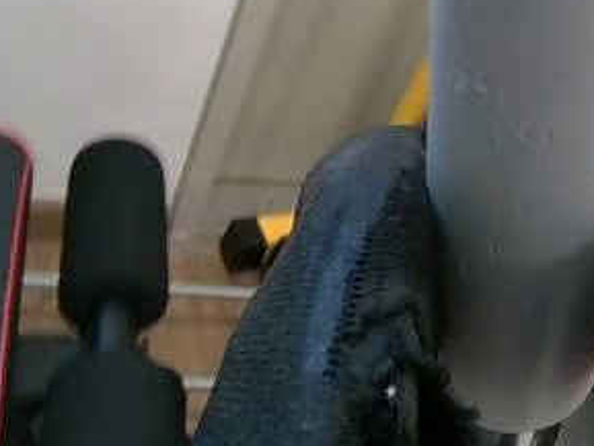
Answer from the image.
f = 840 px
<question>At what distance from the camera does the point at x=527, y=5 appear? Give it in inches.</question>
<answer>2.2 in</answer>
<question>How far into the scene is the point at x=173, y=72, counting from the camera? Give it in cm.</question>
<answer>87.5 cm</answer>
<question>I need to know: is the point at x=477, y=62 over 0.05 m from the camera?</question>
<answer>yes</answer>
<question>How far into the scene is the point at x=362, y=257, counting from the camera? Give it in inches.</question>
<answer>2.8 in</answer>
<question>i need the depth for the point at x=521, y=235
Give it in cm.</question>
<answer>7.1 cm</answer>
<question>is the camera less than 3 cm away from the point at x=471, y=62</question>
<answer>no</answer>
